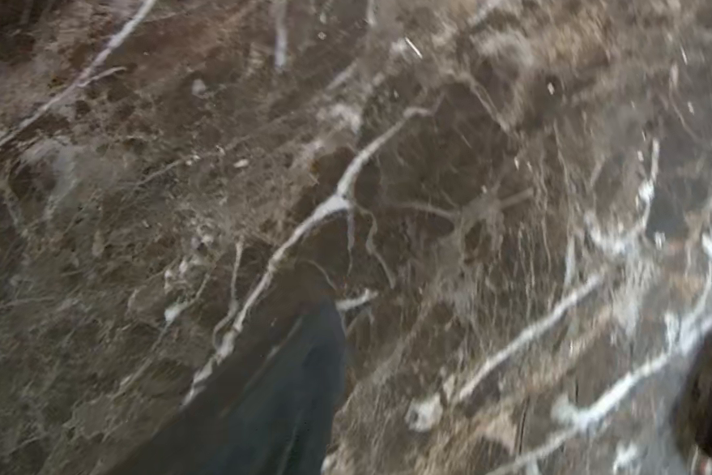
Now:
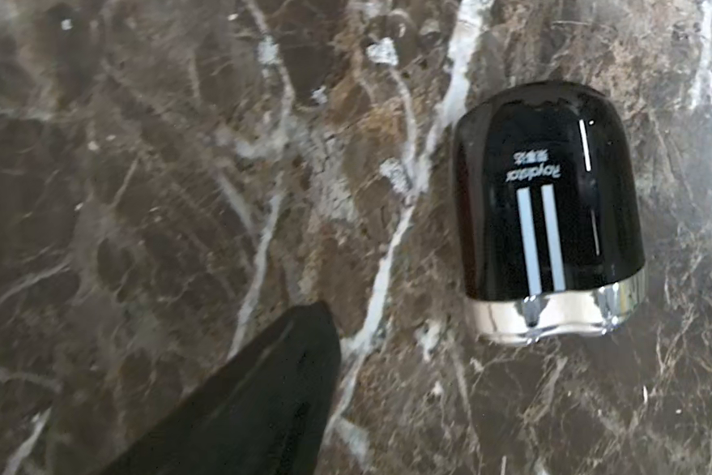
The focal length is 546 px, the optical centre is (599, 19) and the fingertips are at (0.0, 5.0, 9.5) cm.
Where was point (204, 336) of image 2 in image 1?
[493, 328]
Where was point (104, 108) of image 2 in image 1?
[537, 147]
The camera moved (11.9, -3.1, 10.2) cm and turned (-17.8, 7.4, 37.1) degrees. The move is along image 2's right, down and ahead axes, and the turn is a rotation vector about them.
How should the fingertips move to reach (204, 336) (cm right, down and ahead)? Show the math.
Same point in image 1: (493, 328)
Lens distortion: small
With the camera's turn undone = (493, 328) rotated by (17.8, -7.4, -37.1) degrees = (578, 165)
Parallax in x = 578 − 204 = 374 px
Pixels from centre = 578 − 599 = -21 px
Depth = (focal length × move right − pixels from centre × move ahead) ÷ parallax = (546 × 11.9 − (-21) × 10.2) ÷ 374 = (6497.4 − (-214.2)) ÷ 374 = 6711.6 ÷ 374 = 17.9 cm
Right of the camera ≈ -13.0 cm
Down from the camera ≈ 9.7 cm
From the fingertips = (right, down, depth) − fingertips = (-13.0, 9.7, 17.9) − (0.0, 5.0, 9.5) = (-13.0, 4.7, 8.4) cm
Would closing now pinch that exact spot? no
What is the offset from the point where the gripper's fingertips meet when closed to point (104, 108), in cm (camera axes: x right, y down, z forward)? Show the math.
Same point in image 1: (537, 147)
Lens distortion: small
With the camera's turn undone = (537, 147) rotated by (17.8, -7.4, -37.1) degrees = (508, 20)
Parallax in x = 508 − 104 = 404 px
Pixels from centre = 508 − 599 = -91 px
Depth = (focal length × move right − pixels from centre × move ahead) ÷ parallax = (546 × 11.9 − (-91) × 10.2) ÷ 404 = (6497.4 − (-928.2)) ÷ 404 = 7425.6 ÷ 404 = 18.4 cm
Right of the camera ≈ -16.7 cm
Down from the camera ≈ 2.8 cm
From the fingertips = (right, down, depth) − fingertips = (-16.7, 2.8, 18.4) − (0.0, 5.0, 9.5) = (-16.7, -2.2, 8.9) cm
Would closing now pinch that exact spot? no
